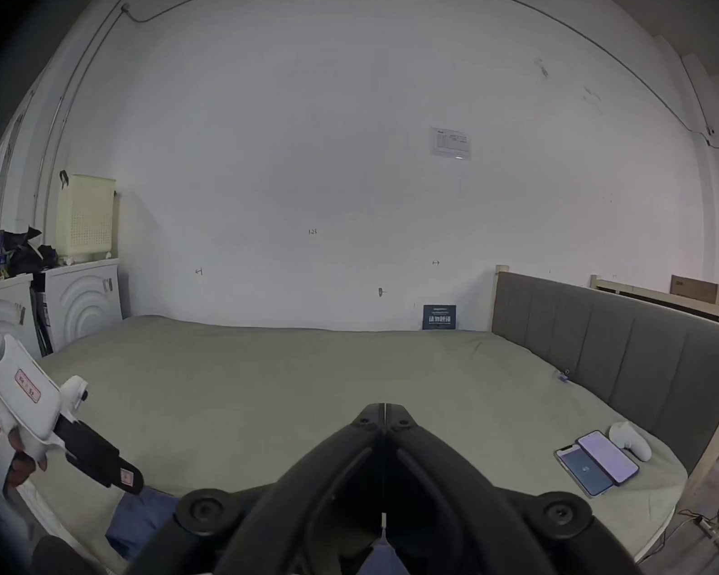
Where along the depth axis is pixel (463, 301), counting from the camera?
roughly 1.263 metres
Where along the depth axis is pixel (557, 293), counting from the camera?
roughly 0.708 metres
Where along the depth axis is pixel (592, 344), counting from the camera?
roughly 0.508 metres
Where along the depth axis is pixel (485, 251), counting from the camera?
roughly 1.225 metres
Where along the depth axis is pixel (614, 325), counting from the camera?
roughly 0.440 metres
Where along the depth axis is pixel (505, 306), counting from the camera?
roughly 1.067 metres
